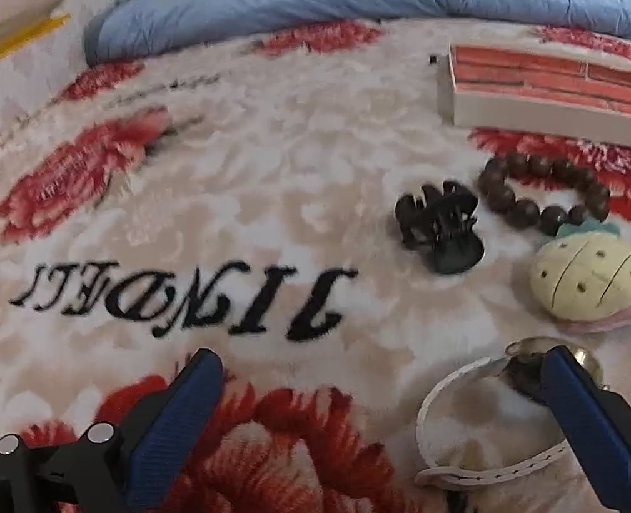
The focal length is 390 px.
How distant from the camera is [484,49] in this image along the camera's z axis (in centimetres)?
45.0

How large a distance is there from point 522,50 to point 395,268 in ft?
1.453

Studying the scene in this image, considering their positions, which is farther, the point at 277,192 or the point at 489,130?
the point at 489,130

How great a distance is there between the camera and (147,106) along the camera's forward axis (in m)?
0.512

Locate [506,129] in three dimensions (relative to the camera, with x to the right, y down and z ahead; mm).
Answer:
(170, -116, 306)

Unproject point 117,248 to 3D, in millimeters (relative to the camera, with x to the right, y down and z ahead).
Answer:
(-153, -5, 268)

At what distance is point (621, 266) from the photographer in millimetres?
135

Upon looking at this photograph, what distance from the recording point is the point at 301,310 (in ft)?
0.659

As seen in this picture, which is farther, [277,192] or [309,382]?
[277,192]

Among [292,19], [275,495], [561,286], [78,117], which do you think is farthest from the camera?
[292,19]

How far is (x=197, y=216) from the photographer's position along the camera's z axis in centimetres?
27.7

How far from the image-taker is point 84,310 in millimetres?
225

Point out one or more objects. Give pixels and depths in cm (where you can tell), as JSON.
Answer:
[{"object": "flowered blanket", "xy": [268, 184], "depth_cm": 29.3}, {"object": "brown bead bracelet", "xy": [543, 193]}, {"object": "white-strapped watch", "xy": [481, 428], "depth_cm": 13.9}]

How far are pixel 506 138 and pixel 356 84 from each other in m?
0.206

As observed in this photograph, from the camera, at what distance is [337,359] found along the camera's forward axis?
0.574 ft

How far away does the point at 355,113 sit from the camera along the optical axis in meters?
0.367

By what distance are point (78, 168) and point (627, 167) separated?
58.1 centimetres

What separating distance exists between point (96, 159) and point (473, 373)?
1.450ft
